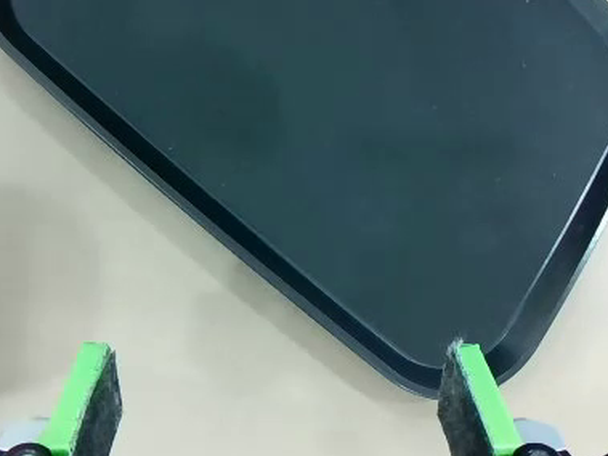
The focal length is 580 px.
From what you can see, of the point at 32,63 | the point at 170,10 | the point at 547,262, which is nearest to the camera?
the point at 32,63

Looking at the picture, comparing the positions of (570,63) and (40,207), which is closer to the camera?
(40,207)

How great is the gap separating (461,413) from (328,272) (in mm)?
155

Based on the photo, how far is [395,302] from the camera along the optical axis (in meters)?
0.277

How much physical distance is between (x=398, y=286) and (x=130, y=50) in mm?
170

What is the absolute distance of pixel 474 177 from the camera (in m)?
0.292

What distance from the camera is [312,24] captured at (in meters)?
0.276

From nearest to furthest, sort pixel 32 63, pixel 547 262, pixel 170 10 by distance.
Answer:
pixel 32 63 → pixel 170 10 → pixel 547 262

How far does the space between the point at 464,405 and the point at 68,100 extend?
206 millimetres

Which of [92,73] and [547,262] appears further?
[547,262]

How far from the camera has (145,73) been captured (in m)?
0.255

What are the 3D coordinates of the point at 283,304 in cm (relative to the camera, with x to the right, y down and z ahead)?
(-1.0, 3.6, 26.9)

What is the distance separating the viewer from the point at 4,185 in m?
0.241

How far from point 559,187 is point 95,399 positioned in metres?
0.276

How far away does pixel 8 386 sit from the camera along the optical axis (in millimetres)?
236

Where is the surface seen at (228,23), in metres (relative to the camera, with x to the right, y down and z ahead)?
(-0.036, -0.099, 0.266)

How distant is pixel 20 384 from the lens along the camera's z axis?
0.779 ft

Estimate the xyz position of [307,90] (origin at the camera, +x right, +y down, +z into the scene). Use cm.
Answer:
(0.2, -6.6, 27.3)

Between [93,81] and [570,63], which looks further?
[570,63]

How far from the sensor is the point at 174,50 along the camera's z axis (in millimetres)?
259

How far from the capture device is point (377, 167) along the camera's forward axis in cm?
27.9

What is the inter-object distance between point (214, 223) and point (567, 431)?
9.24 inches

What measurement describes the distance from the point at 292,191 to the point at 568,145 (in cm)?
16.6
